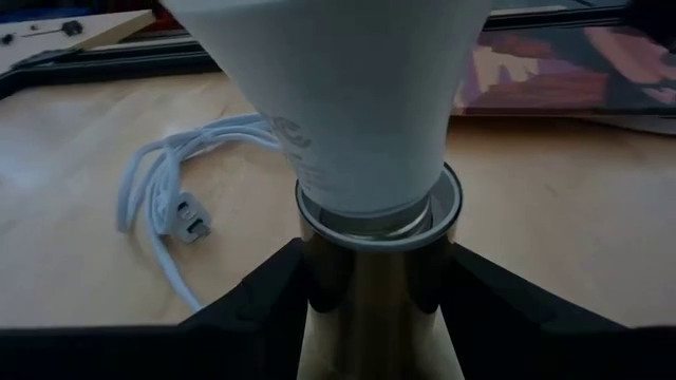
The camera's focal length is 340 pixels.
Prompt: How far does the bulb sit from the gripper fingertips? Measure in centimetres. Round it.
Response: 7

